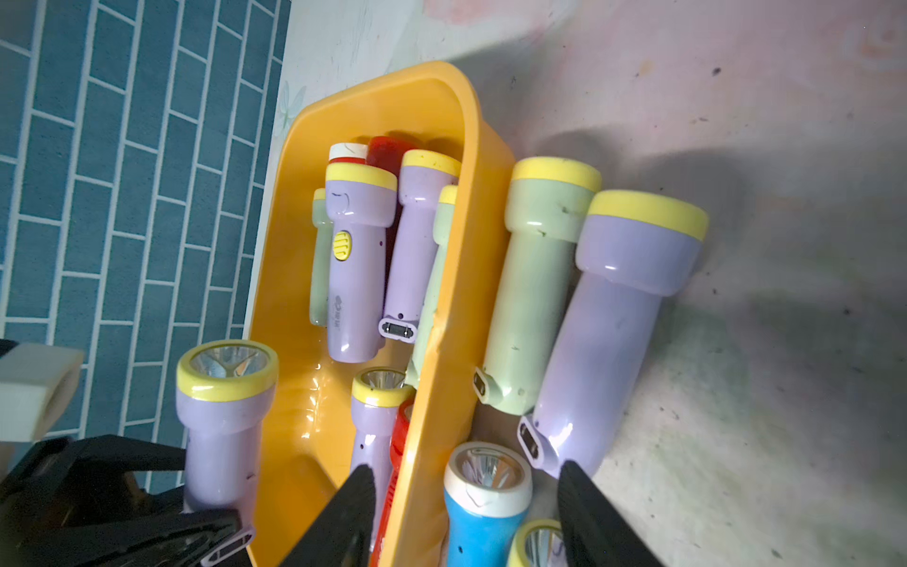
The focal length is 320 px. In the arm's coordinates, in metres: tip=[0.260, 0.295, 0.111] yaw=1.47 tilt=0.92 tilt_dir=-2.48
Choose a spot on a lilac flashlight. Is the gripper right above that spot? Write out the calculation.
Lilac flashlight: at (223, 416)
Where the gripper would land: (555, 434)
Error right in the picture ≈ -0.140 m
Error up in the picture ≈ 0.000 m
Picture right, in the arm's axes = (cos(yaw), sin(yaw)) = (cos(1.47), sin(1.47)) = (0.101, 0.995)
Picture up, in the arm's axes = (-sin(yaw), cos(yaw)) = (-0.995, 0.101)
Move = error right * picture right + error up * picture up = -0.140 * (0.101, 0.995) + 0.000 * (-0.995, 0.101) = (-0.014, -0.139) m
Target = tip + move = (0.260, 0.295) + (-0.014, -0.139) = (0.246, 0.156) m
Distance to move = sqrt((-0.014)^2 + (-0.139)^2) = 0.140 m
Lined up (within 0.02 m)? 0.140 >= 0.02, so no
